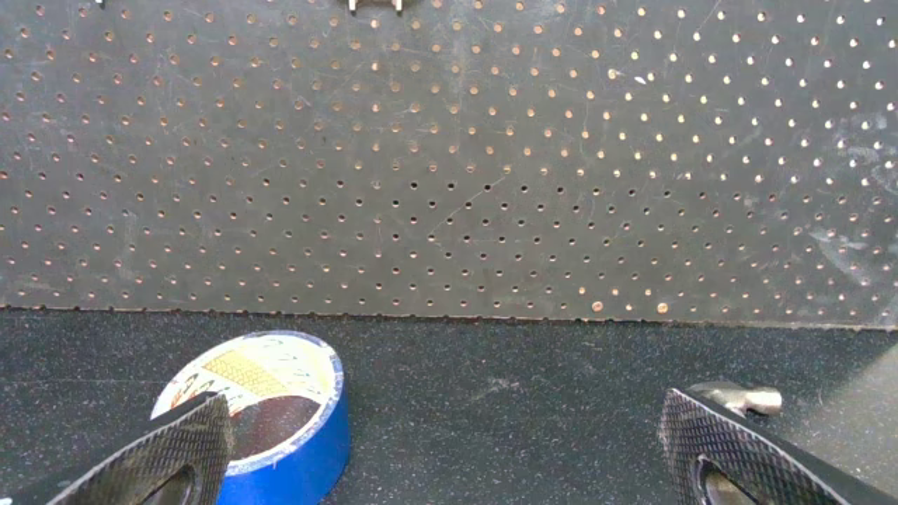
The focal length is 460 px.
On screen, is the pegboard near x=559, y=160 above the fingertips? Yes.
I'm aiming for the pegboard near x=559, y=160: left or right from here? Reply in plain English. To grasp the pegboard, the jaws have to slide right.
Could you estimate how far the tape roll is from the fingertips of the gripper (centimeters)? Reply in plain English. Measured from the fingertips, the tape roll is 20.8cm away.
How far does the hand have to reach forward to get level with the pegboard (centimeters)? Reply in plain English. Moving straight along its axis, the tool tip reaches the level of the pegboard after 23.4cm.
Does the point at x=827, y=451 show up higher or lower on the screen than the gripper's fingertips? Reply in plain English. In the photo, the point at x=827, y=451 appears lower than the gripper's fingertips.
